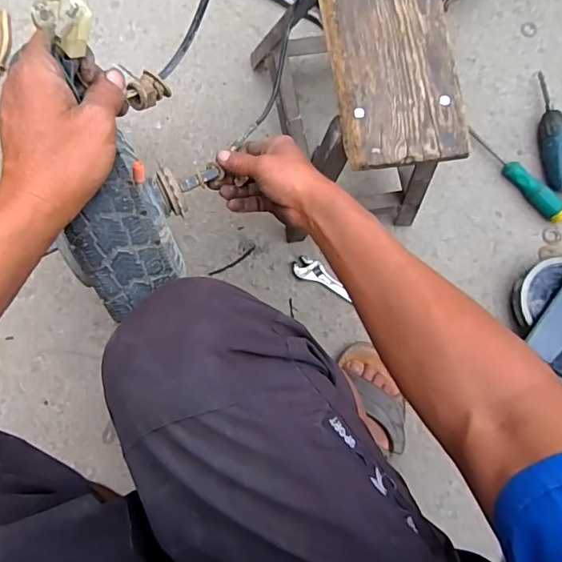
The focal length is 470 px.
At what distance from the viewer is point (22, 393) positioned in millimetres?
613

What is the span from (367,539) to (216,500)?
0.10m

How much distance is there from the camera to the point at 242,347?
0.28 metres

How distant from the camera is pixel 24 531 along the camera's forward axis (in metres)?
0.22

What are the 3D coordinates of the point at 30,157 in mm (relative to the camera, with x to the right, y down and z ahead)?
(-149, -73, 258)

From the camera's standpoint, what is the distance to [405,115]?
0.47 meters

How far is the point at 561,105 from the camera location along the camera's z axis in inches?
29.07

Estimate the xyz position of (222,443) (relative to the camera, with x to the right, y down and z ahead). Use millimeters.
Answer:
(-36, 90, 269)

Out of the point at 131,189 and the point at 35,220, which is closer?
the point at 35,220

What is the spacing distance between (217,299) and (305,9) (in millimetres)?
398

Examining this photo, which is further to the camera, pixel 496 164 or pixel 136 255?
pixel 496 164

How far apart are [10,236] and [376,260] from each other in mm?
289

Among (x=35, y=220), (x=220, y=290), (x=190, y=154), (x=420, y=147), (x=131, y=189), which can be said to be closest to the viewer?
(x=35, y=220)

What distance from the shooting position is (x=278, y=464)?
0.28 meters

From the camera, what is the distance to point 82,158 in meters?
0.27

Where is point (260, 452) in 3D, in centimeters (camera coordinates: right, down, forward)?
(-1.4, 9.7, 27.7)

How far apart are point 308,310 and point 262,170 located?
26.3 cm

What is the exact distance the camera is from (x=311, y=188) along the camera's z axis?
18.24 inches

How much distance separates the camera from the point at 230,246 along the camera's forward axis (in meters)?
0.68

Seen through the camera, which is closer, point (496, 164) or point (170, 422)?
point (170, 422)

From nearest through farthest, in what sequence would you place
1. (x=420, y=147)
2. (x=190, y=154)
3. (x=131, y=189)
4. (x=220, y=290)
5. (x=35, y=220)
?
1. (x=35, y=220)
2. (x=220, y=290)
3. (x=131, y=189)
4. (x=420, y=147)
5. (x=190, y=154)

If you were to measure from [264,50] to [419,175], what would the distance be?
27.6 cm

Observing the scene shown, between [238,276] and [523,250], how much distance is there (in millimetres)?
402
